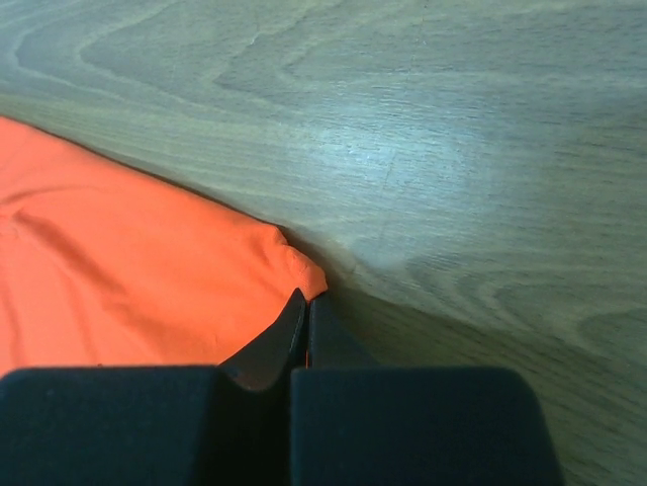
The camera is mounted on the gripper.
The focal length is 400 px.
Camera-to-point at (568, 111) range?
10.2 cm.
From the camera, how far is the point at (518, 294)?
11.3 cm.
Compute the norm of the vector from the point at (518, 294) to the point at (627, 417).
3.9 cm.
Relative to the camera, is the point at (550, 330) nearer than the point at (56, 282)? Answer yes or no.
Yes.
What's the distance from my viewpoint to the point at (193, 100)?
18.7 cm.
